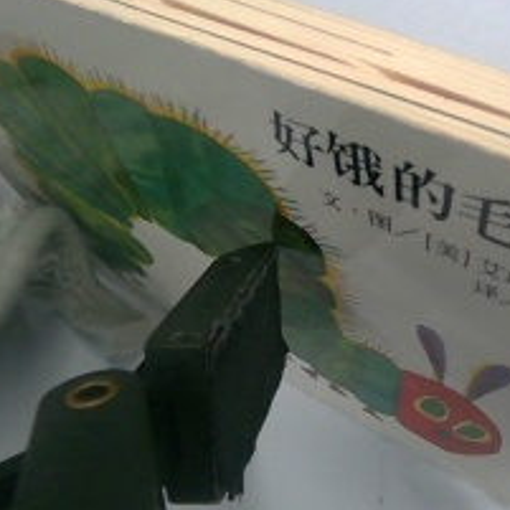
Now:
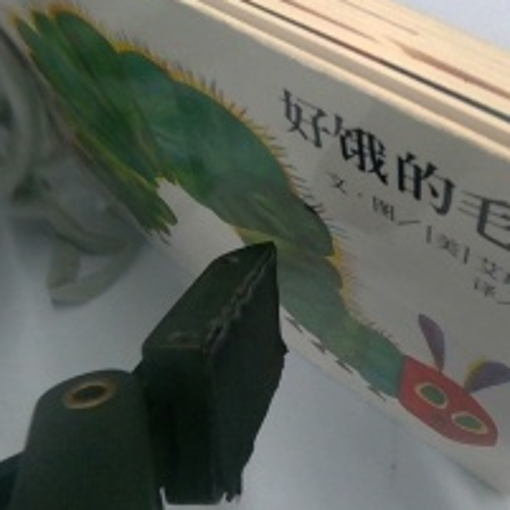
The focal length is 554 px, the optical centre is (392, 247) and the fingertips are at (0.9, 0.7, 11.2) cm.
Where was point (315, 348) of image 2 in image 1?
[306, 375]
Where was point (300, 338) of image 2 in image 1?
[291, 366]
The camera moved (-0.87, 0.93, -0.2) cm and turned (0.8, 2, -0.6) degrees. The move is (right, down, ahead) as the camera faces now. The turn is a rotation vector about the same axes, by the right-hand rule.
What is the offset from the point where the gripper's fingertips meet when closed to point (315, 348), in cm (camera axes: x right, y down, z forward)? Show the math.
Same point in image 1: (306, 375)
Lens distortion: small
Corrected for the turn = (306, 375) rotated by (-0.8, -2, 0.6) degrees = (284, 383)
Disparity in y = 383 - 348 = 35 px
Pixels from centre = 383 - 247 = 136 px
Depth = (focal length * move down - pixels from centre * move ahead) / disparity = (554 * 0.93 - 136 * (-0.2)) / 35 = (515.22 - (-27.2)) / 35 = 542.42 / 35 = 15.5 cm
Right of the camera = (x - centre x) * depth / focal length = (315 - 392) * 15.5 / 554 = -2.2 cm
Down from the camera = (y - centre y) * depth / focal length = (348 - 247) * 15.5 / 554 = 2.8 cm
Offset = (right, down, depth) - fingertips = (-2.2, 2.8, 15.5) - (0.9, 0.7, 11.2) = (-3.1, 2.1, 4.3) cm
Would the fingertips close on that exact spot? no
